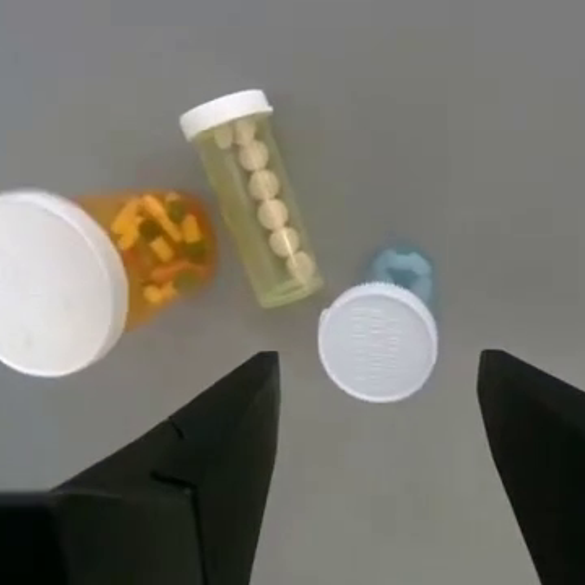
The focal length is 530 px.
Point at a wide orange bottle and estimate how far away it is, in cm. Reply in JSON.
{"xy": [52, 280], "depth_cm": 12.0}
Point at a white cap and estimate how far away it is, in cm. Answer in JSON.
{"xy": [377, 338], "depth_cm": 11.4}
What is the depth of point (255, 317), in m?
0.187
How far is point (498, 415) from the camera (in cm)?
10.0
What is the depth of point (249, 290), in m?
0.184
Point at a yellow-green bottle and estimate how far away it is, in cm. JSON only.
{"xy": [251, 199], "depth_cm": 16.2}
